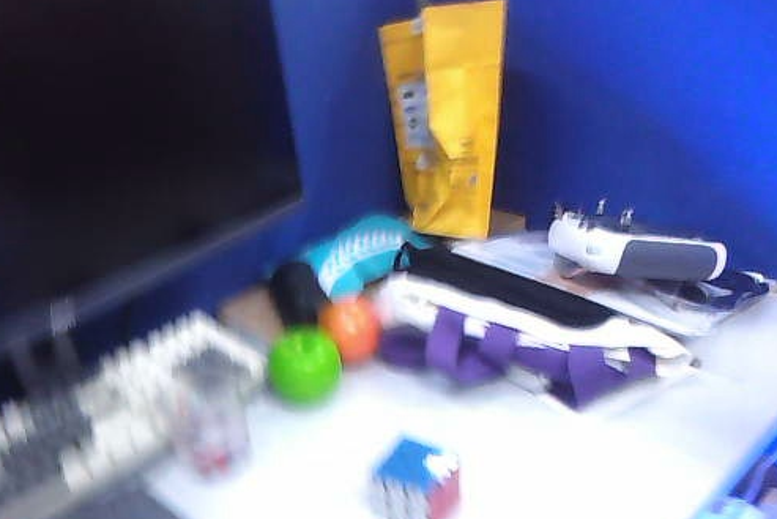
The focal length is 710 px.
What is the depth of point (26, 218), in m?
0.601
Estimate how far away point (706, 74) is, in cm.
76.6
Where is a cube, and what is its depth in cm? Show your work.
Position in the image: (413, 492)
Edge pixels: (374, 473), (458, 501)
Span in pixels = √((458 - 374)² + (501 - 473)²) = 89 px
True span ≈ 7.5 cm
Distance = focal length × true span / span in pixels = 710 × 7.5 / 89 = 59.8 cm
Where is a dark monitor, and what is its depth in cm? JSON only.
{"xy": [21, 149], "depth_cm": 57.9}
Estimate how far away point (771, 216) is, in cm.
78.2
